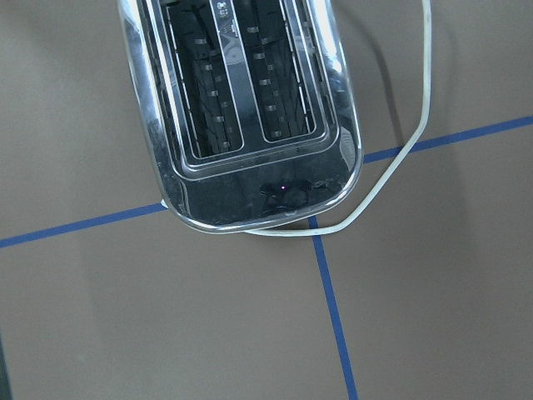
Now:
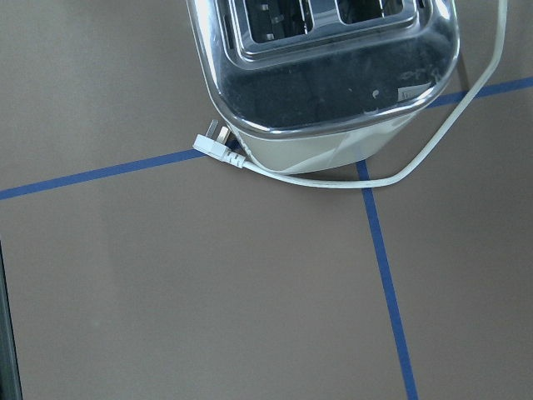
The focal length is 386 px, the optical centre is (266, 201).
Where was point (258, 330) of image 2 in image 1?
[224, 361]
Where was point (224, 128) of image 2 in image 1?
hidden
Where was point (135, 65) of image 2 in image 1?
[107, 126]
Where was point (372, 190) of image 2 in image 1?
[321, 236]
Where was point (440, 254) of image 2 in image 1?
[379, 291]
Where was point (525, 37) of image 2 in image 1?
[453, 96]
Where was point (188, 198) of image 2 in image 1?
[159, 246]
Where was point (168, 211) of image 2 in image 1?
[142, 258]
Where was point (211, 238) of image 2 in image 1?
[180, 281]
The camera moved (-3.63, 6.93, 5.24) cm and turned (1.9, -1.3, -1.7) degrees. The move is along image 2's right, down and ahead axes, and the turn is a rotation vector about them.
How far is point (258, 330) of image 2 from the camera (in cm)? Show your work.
Match in image 1: (224, 361)
Lens distortion: small
Corrected for the turn = (224, 361) rotated by (-1.9, 1.3, 1.7) degrees = (227, 375)
Parallax in y = 375 - 330 = 45 px
Pixels from centre = 375 - 201 = 174 px
Depth = (focal length * move down - pixels from centre * move ahead) / parallax = (386 * 6.93 - 174 * 5.24) / 45 = (2674.98 - 911.76) / 45 = 1763.22 / 45 = 39.2 cm
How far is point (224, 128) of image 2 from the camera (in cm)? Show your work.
Match in image 1: hidden, so can't triangulate
Depth: about 40.7 cm
